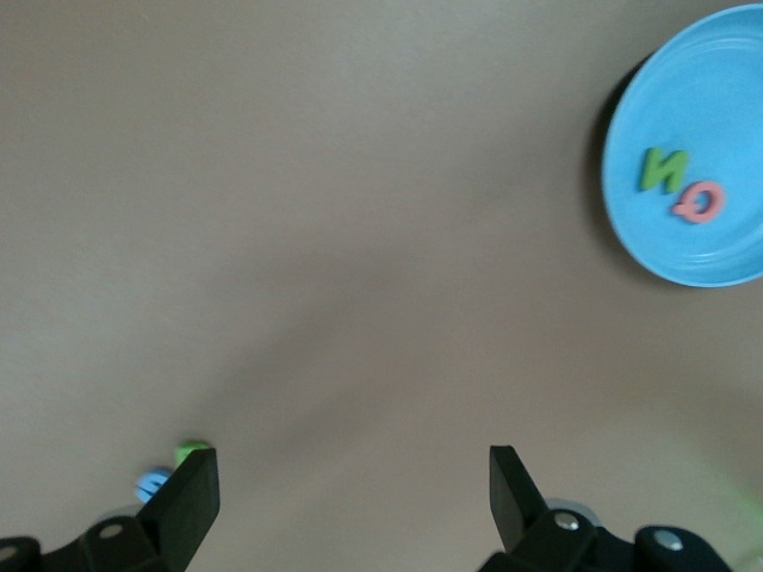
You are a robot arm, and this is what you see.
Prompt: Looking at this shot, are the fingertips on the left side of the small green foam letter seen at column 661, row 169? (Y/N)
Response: Y.

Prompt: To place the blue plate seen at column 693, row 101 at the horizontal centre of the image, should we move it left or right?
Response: left

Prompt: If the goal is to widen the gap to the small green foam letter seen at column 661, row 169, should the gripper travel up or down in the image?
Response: down

